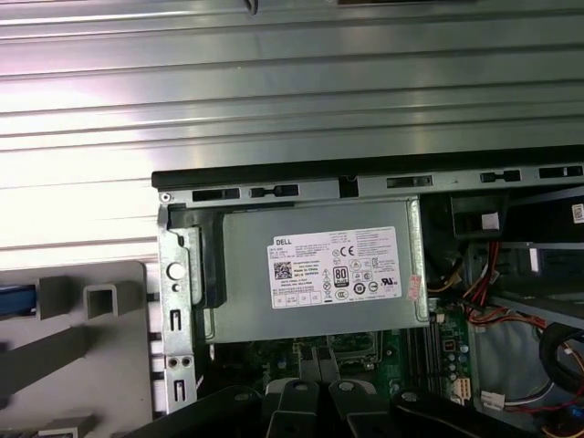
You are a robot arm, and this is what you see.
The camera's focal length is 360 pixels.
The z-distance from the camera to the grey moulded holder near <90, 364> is fourteen inches.
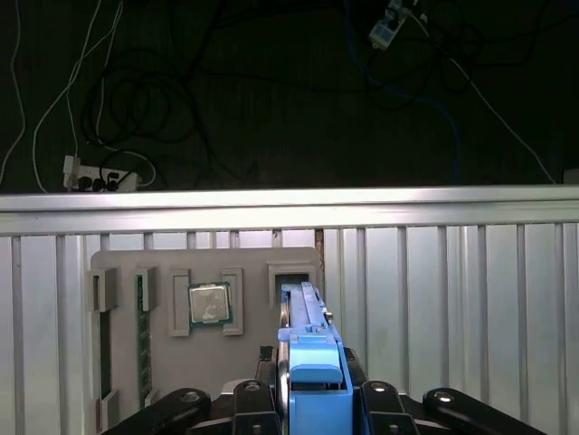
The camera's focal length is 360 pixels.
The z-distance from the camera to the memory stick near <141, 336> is twelve inches.
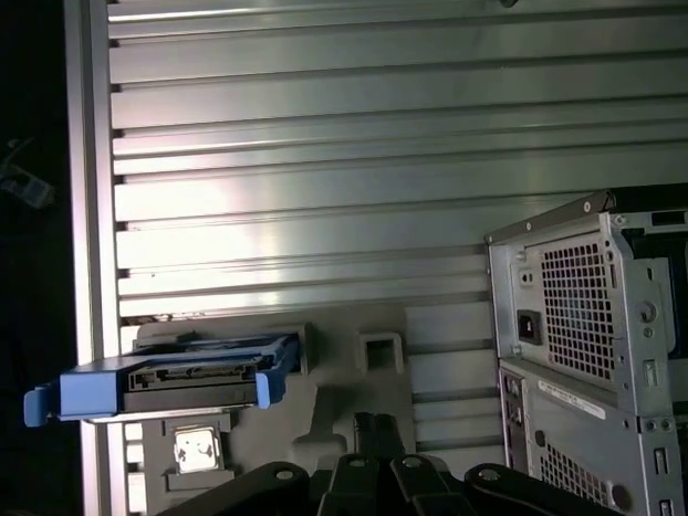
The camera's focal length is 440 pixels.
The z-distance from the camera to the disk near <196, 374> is eight inches.
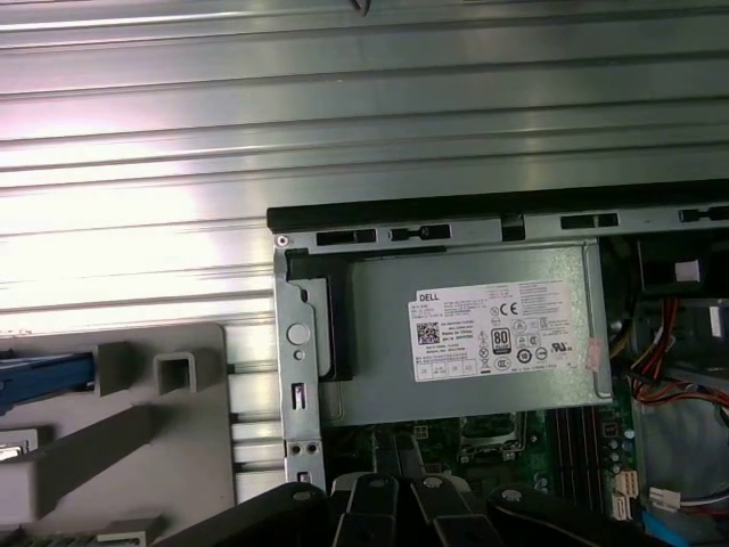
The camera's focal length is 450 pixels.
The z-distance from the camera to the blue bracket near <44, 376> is eleven inches.
